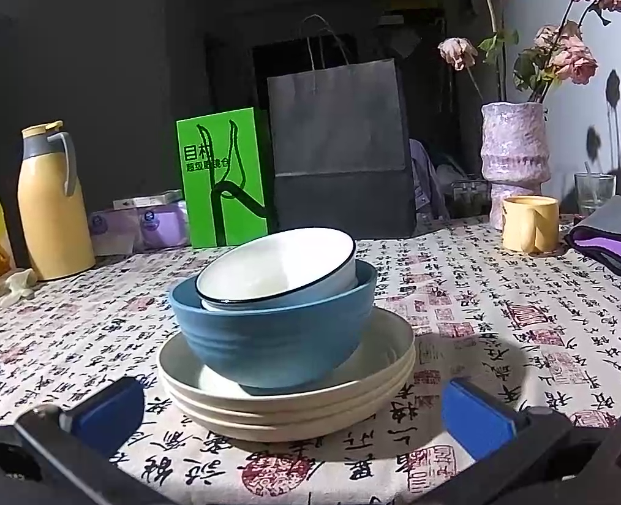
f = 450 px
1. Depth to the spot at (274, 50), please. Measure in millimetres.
approx. 4540 mm
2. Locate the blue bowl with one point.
(275, 334)
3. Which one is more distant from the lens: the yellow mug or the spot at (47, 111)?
the spot at (47, 111)
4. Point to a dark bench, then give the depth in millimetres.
dark bench not visible
